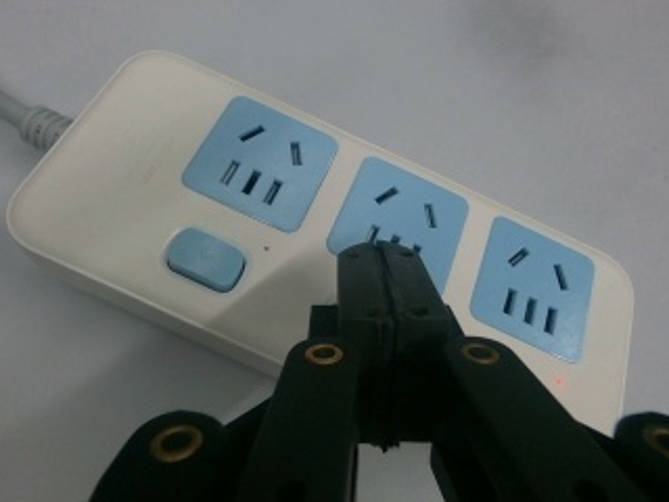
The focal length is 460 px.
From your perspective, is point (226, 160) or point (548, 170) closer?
point (226, 160)

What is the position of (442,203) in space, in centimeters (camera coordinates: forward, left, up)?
(13.2, -3.1, 1.4)

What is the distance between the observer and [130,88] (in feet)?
0.41

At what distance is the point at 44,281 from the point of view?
13.1cm

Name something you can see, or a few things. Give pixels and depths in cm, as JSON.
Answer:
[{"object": "blue switch", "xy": [205, 258], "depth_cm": 11.2}]

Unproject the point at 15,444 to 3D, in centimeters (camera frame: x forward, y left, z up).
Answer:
(11.5, 8.2, -5.0)

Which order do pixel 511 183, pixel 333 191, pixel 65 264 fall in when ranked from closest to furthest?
pixel 65 264 → pixel 333 191 → pixel 511 183

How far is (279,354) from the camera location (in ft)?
0.36

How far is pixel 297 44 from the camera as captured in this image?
0.599ft

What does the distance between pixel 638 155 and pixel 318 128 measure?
5.92 inches

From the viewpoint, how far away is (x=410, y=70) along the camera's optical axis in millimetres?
189

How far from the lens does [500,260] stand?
13.0 cm

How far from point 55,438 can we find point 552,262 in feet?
0.48

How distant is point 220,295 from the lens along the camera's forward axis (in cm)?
11.1

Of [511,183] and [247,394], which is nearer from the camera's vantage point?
[247,394]

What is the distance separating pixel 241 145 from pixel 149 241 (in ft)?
0.12

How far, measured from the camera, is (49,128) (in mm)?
126

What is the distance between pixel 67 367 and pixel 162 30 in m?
0.13
